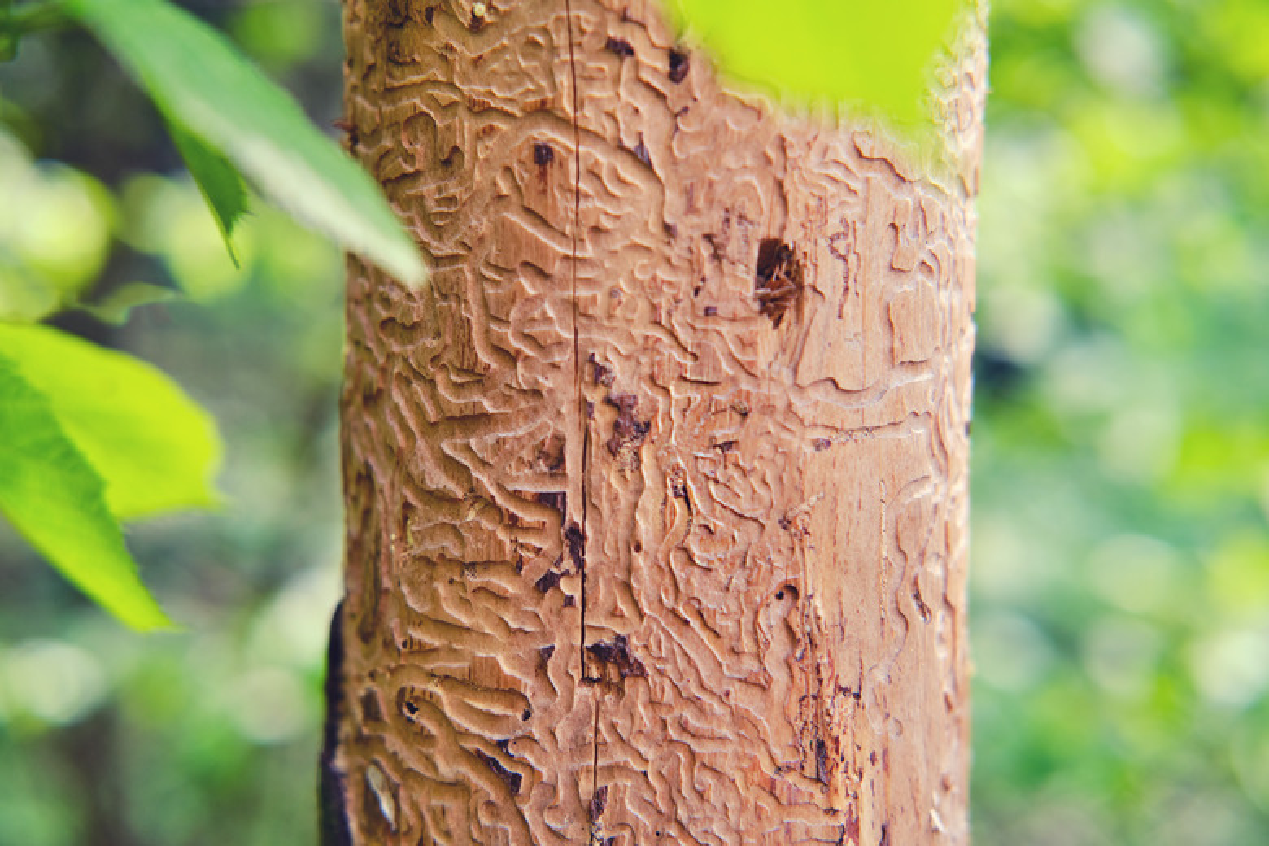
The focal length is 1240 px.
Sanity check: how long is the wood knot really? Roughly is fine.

0.02 m.

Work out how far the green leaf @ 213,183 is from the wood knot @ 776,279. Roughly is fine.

0.14 m.

